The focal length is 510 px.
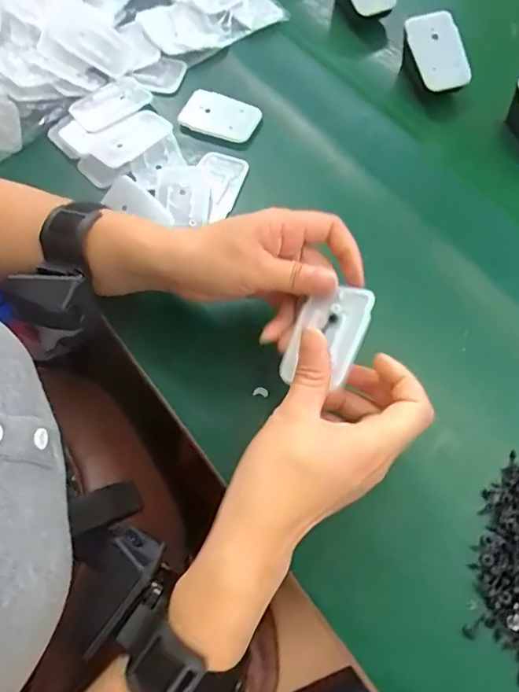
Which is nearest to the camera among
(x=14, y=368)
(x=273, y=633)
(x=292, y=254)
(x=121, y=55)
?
(x=14, y=368)

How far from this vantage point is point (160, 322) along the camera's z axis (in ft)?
1.251

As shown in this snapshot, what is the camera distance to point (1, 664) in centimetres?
22.2

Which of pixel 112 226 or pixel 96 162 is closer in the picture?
pixel 112 226

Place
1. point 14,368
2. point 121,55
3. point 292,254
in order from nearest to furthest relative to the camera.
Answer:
point 14,368 → point 292,254 → point 121,55

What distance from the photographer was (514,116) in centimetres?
41.0

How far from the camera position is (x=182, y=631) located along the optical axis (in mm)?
249

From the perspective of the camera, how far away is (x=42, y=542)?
251 millimetres

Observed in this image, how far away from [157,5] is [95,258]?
0.298 meters

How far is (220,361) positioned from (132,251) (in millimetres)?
99

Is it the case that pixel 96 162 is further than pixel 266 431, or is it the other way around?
pixel 96 162

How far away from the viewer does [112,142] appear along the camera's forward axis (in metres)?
0.422

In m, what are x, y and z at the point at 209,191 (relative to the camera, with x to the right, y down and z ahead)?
(-0.041, -0.127, 0.418)

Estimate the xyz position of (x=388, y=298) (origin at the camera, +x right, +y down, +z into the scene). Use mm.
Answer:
(111, -41, 439)

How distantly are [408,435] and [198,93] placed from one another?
1.148 ft

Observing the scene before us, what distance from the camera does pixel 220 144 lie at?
17.20 inches

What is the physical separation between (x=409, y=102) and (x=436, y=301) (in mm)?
183

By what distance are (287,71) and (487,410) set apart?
1.150 ft

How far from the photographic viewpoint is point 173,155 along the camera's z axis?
435mm

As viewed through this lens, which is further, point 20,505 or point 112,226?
point 112,226

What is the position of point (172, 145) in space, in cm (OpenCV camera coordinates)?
(-7.4, -17.1, 43.5)

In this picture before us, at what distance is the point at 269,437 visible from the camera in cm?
26.2

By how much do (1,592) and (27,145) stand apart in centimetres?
37.1
